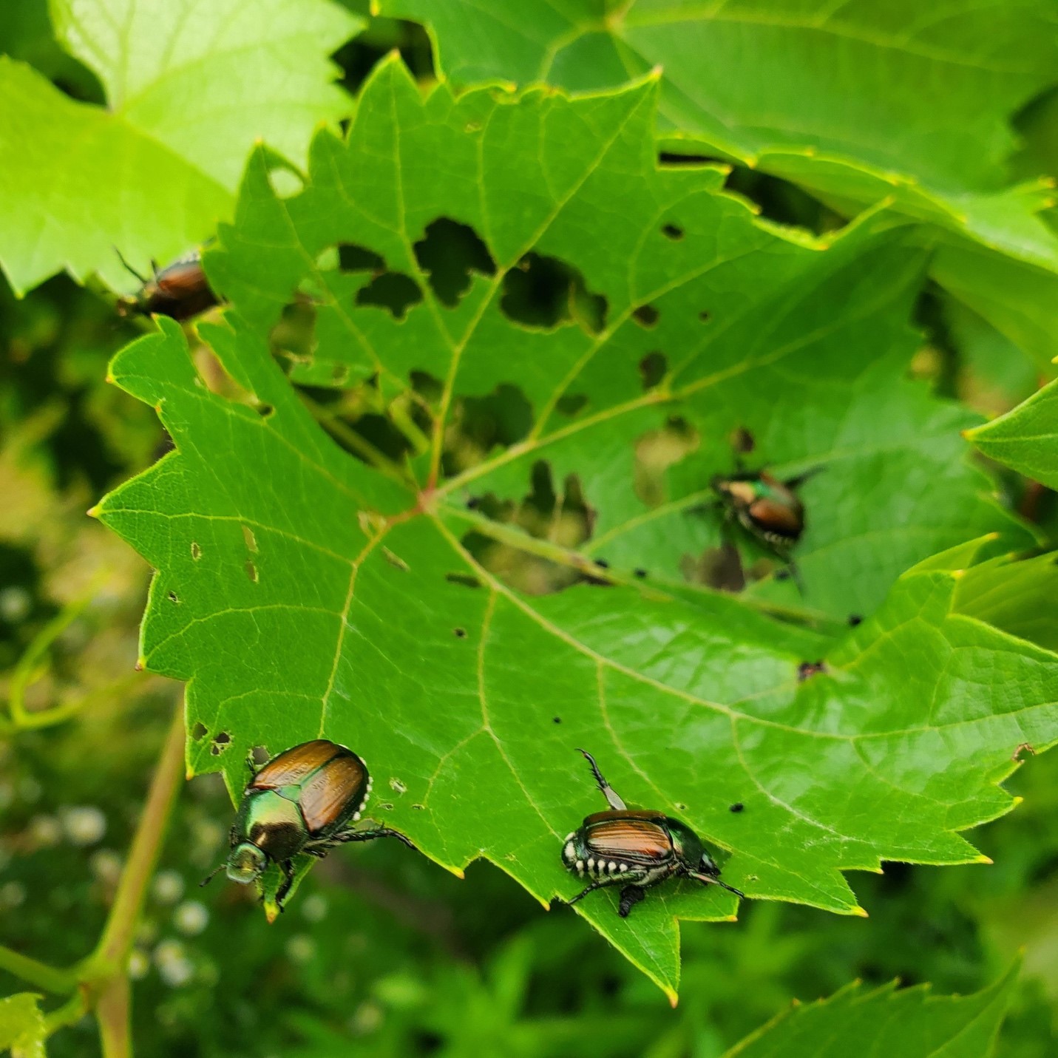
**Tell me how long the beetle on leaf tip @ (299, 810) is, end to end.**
0.5 inches

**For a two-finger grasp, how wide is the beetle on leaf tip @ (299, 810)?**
0.3 inches

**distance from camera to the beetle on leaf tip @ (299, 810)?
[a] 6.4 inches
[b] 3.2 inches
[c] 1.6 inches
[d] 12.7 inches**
b

